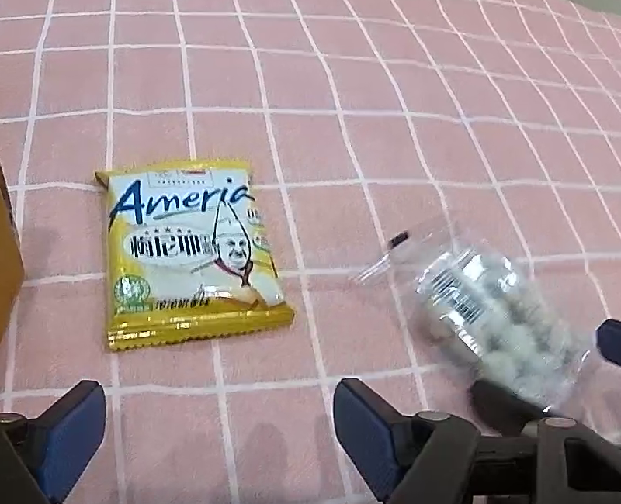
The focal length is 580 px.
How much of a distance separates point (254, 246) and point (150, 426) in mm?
80

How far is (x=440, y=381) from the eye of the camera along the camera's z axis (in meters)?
0.221

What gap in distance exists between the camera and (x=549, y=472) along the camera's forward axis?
8.0 centimetres

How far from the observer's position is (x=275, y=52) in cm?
31.0

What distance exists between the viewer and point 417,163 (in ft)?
0.935

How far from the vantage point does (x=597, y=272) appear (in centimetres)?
27.6

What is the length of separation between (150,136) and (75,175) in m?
0.041

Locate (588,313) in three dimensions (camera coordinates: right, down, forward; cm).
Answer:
(13.7, 2.9, 26.0)

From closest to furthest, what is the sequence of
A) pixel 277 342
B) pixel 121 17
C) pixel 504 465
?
pixel 504 465 < pixel 277 342 < pixel 121 17

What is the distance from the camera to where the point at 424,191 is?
0.276 meters

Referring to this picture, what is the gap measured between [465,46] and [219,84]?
176 mm

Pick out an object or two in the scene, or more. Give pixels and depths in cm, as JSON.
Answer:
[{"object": "yellow snack packet", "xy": [193, 256], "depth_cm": 21.4}]

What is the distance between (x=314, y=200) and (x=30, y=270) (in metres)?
0.124

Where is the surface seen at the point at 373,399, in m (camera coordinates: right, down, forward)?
(0.015, 0.033, 0.129)

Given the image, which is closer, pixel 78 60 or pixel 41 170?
pixel 41 170

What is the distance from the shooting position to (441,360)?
226 mm

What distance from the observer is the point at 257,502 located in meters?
0.179

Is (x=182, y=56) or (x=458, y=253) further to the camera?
(x=182, y=56)
